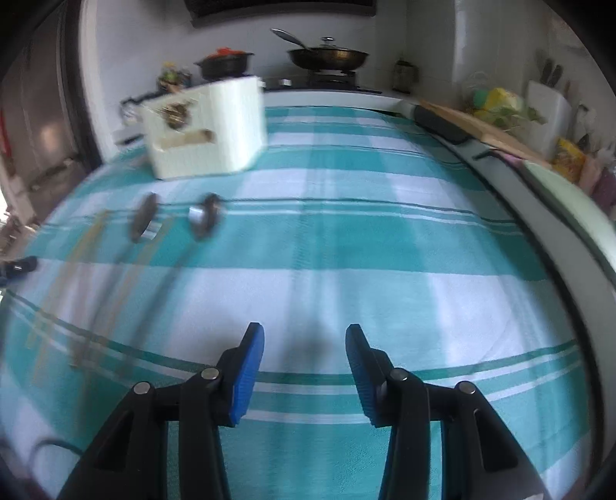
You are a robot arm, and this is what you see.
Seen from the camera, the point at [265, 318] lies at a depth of 14.5 centimetres.
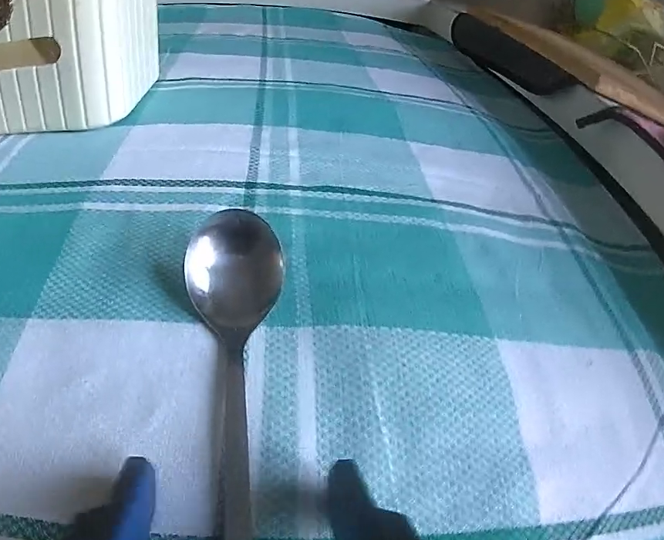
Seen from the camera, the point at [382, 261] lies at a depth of 20.3 centimetres.
